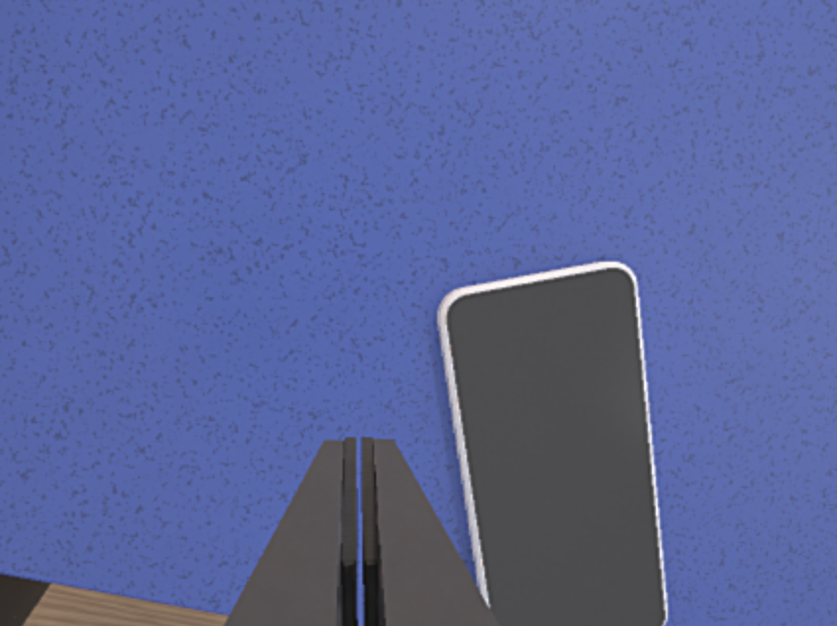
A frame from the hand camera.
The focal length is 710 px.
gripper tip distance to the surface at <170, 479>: 175 millimetres.
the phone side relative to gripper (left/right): Right.
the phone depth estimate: 279 millimetres.
